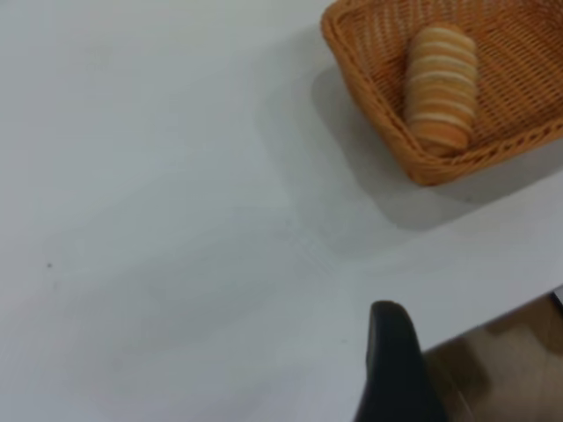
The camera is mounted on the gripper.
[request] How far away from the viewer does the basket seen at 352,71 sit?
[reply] about 18.1 inches
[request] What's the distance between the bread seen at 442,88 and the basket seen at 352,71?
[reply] about 3.3 inches
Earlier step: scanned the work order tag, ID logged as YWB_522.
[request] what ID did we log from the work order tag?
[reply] The logged work order ID was YWB_522.
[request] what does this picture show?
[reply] A view of a white table with a bread-like item in a woven basket near the top right.
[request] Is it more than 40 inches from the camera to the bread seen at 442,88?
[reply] no
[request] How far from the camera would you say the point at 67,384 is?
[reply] about 16.0 inches
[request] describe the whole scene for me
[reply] A brown woven basket sits on a white tabletop with a ridged, bread-like item inside it. Most of the table is empty apart from a few small dark specks. A dark, blurry shape pokes in at the bottom edge, and a brown surface shows past the table edge at the lower right.
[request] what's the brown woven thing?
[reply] A basket
